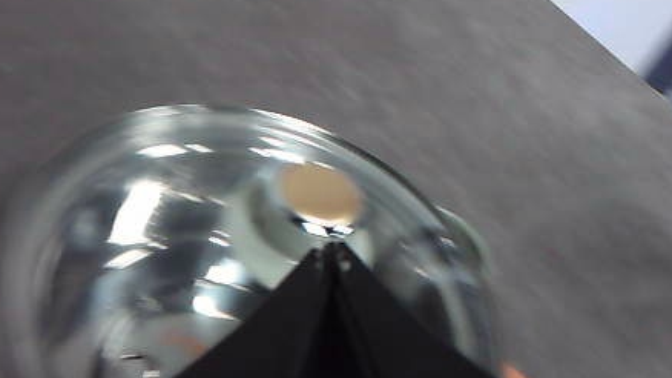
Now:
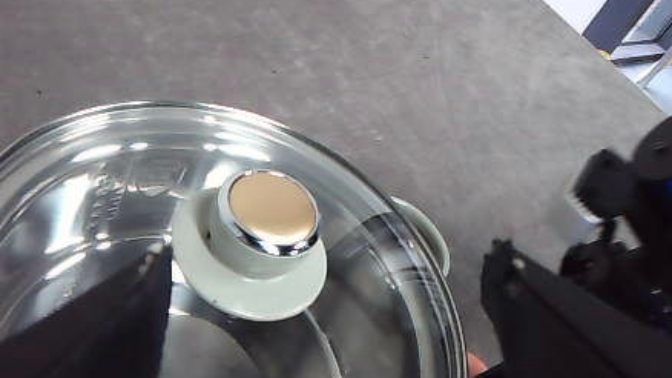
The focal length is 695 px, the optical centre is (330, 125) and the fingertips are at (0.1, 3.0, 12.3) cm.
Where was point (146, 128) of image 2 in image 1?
[202, 130]
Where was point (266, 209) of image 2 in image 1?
[314, 195]
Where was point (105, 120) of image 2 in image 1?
[164, 120]
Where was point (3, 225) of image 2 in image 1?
[69, 208]
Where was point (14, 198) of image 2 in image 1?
[80, 187]
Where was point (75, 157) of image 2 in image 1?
[137, 152]
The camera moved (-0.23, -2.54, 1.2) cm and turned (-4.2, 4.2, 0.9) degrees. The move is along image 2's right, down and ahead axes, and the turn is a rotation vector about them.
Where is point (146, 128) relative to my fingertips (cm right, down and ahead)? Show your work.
Same point in image 1: (202, 130)
Lens distortion: small
With the camera's turn undone = (202, 130) rotated by (4.2, -4.2, -0.9) degrees = (148, 81)
Parallax in y = 81 - 128 = -47 px
Pixels from centre = 81 - 125 = -44 px
Depth = (focal length · move down - pixels from centre · move ahead) / parallax = (695 · (-2.54) - (-44) · 1.2) / (-47) = (-1765.3 - (-52.8)) / (-47) = -1712.5 / (-47) = 36.4 cm
Right of the camera = (x - centre x) · depth / focal length = (146 - 330) · 36.4 / 695 = -9.6 cm
Down from the camera = (y - centre y) · depth / focal length = (128 - 125) · 36.4 / 695 = 0.2 cm
From the fingertips = (right, down, depth) - fingertips = (-9.6, 0.2, 36.4) - (0.1, 3.0, 12.3) = (-9.7, -2.8, 24.1) cm
Between the fingers? no
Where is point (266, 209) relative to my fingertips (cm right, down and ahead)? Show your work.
Same point in image 1: (314, 195)
Lens distortion: small
With the camera's turn undone = (314, 195) rotated by (4.2, -4.2, -0.9) degrees = (264, 145)
Parallax in y = 145 - 209 = -64 px
Pixels from centre = 145 - 125 = 20 px
Depth = (focal length · move down - pixels from centre · move ahead) / parallax = (695 · (-2.54) - 20 · 1.2) / (-64) = (-1765.3 - 24) / (-64) = -1789.3 / (-64) = 28.0 cm
Right of the camera = (x - centre x) · depth / focal length = (266 - 330) · 28.0 / 695 = -2.6 cm
Down from the camera = (y - centre y) · depth / focal length = (209 - 125) · 28.0 / 695 = 3.4 cm
From the fingertips = (right, down, depth) - fingertips = (-2.6, 3.4, 28.0) - (0.1, 3.0, 12.3) = (-2.7, 0.4, 15.7) cm
Between the fingers? no
